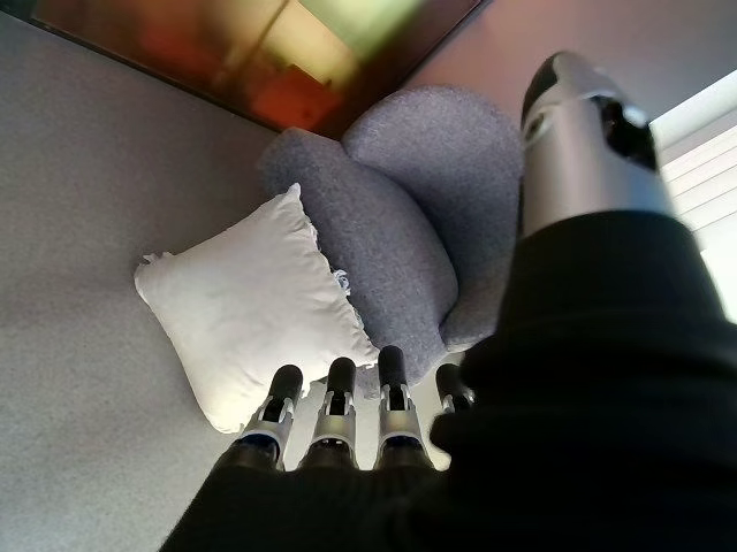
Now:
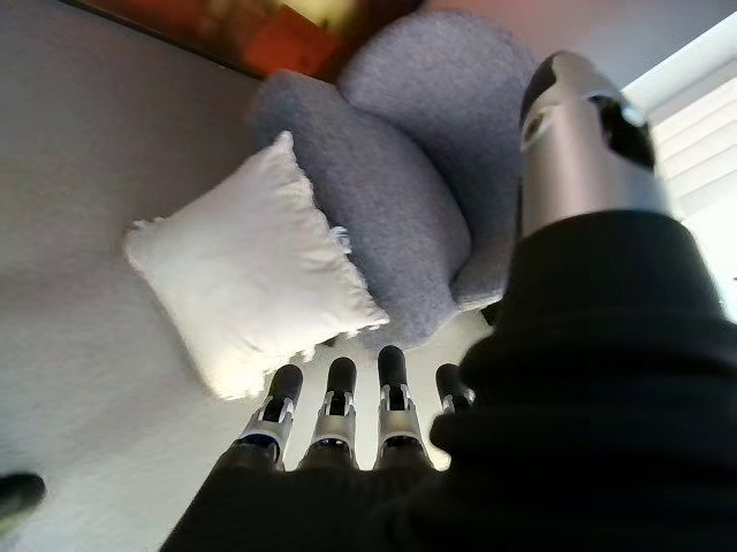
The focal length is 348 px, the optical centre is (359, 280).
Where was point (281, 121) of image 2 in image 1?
[291, 173]
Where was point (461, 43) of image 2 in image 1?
[452, 113]
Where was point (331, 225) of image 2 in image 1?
[332, 269]
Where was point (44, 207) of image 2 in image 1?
[60, 239]
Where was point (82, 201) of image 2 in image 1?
[96, 235]
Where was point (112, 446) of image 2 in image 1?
[108, 479]
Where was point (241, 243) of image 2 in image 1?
[250, 282]
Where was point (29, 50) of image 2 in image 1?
[56, 91]
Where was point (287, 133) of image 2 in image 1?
[296, 185]
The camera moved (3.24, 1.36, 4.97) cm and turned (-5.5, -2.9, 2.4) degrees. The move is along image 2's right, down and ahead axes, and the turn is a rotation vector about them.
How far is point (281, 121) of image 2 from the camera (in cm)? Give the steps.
Same point in image 1: (291, 173)
Lens distortion: small
Corrected for the turn = (291, 173) rotated by (5.5, 2.9, -2.4) degrees = (302, 139)
Shift in x = 302 - 281 = 21 px
Pixels from centre = 302 - 359 = -57 px
Depth = (focal length * move right - pixels from centre * move ahead) / shift = (348 * 3.24 - (-57) * 4.97) / 21 = (1127.52 - (-283.29)) / 21 = 1410.81 / 21 = 67.2 cm
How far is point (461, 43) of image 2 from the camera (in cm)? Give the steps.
Same point in image 1: (452, 113)
Lens distortion: small
Corrected for the turn = (452, 113) rotated by (5.5, 2.9, -2.4) degrees = (468, 62)
Shift in y = 62 - 43 = 19 px
Pixels from centre = 62 - 280 = -218 px
Depth = (focal length * move down - pixels from centre * move ahead) / shift = (348 * 1.36 - (-218) * 4.97) / 19 = (473.28 - (-1083.46)) / 19 = 1556.74 / 19 = 81.9 cm
